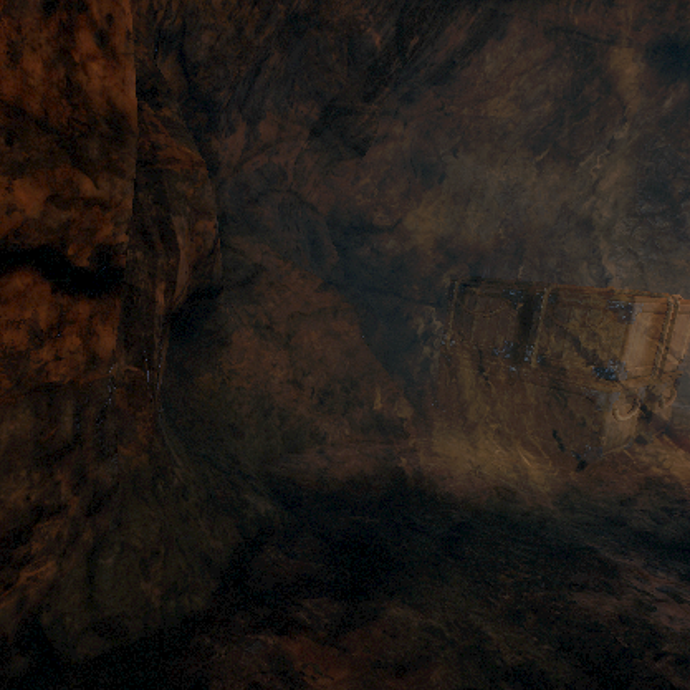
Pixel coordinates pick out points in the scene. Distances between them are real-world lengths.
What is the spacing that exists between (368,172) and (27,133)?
7.16 meters

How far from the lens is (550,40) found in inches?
324

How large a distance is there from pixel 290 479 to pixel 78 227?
9.93 ft

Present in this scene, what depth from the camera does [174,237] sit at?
328cm

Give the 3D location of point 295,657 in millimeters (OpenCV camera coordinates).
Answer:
(-225, 1387, 2267)

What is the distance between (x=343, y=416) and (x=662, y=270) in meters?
7.39

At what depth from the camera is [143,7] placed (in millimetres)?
3557

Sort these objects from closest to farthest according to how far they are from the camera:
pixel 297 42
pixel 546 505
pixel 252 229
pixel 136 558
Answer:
pixel 136 558
pixel 546 505
pixel 297 42
pixel 252 229

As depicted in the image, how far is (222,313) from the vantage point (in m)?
4.74

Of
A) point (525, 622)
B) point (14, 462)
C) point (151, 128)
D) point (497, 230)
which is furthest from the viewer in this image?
point (497, 230)

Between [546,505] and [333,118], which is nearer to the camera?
[546,505]

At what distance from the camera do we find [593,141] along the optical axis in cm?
951

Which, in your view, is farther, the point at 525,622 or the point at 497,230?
the point at 497,230

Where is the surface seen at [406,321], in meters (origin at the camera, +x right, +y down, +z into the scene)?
(1.01, -0.38, 9.53)

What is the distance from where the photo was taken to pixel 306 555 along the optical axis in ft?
10.4

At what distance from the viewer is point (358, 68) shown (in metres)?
6.55

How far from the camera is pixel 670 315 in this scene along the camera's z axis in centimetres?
616

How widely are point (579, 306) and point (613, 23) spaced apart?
4345 mm

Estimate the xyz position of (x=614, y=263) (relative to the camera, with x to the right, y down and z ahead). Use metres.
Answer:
(4.90, -1.46, 10.62)

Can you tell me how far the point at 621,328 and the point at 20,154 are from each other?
5.51 m

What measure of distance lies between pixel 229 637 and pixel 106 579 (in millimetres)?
613

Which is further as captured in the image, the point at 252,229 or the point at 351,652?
the point at 252,229

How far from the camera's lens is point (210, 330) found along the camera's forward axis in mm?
4685
